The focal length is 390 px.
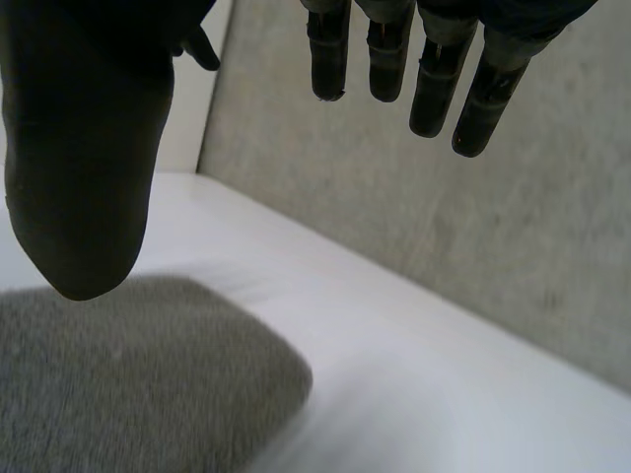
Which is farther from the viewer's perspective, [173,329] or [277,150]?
[277,150]

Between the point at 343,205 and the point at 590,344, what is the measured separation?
435 mm

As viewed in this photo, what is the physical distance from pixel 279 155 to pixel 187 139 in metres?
0.24

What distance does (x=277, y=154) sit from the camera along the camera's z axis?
0.81 metres

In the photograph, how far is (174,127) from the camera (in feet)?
2.80

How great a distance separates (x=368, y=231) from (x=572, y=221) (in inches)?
12.34

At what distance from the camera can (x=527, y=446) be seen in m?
0.37

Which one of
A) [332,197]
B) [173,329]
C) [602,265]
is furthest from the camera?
[332,197]

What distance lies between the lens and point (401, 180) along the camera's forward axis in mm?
666

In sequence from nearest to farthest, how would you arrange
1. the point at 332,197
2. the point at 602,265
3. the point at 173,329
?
1. the point at 173,329
2. the point at 602,265
3. the point at 332,197

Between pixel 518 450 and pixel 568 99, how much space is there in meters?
0.45

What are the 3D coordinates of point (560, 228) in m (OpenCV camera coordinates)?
(0.348, -0.007, 0.539)

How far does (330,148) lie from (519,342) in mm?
454

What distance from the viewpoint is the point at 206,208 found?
72.5 centimetres

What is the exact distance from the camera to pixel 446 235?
631 mm

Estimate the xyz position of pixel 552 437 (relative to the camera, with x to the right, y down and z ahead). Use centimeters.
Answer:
(24.5, 20.7, 39.1)

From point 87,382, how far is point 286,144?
1.995 feet

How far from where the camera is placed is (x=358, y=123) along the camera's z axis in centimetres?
70.2

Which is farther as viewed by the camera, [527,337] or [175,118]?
[175,118]

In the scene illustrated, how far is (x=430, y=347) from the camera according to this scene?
1.571ft

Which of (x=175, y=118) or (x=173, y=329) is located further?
(x=175, y=118)

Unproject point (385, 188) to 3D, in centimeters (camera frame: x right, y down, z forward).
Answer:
(12.8, -7.8, 68.4)

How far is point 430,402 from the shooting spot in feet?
1.26
